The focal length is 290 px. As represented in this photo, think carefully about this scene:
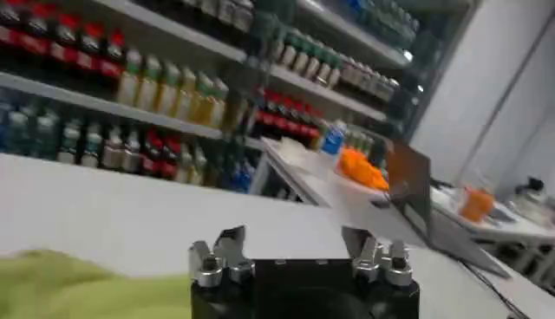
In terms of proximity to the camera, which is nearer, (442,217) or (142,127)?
(442,217)

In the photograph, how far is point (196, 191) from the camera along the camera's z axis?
55.7 centimetres

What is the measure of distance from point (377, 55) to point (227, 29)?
35.88 inches

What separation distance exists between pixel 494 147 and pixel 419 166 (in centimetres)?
317.2

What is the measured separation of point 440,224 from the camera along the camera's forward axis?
1.002 meters

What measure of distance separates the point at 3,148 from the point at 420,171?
1.353 meters

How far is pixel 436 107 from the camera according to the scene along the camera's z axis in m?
2.752

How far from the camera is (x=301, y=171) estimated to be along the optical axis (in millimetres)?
1002

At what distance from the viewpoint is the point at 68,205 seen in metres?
0.379

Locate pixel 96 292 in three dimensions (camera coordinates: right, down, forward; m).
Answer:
(-0.165, 0.117, 0.257)

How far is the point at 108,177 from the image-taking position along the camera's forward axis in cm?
47.8

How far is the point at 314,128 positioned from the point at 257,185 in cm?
48.9

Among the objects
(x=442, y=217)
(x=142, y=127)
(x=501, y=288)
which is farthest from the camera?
(x=142, y=127)

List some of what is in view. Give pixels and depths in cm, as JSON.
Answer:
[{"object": "shirt", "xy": [79, 282], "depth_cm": 26.7}]

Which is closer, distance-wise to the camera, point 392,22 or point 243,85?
point 243,85

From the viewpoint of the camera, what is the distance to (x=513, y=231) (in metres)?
1.539

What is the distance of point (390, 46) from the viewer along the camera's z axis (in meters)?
1.652

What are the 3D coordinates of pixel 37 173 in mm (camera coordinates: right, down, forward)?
(-352, 15, 415)
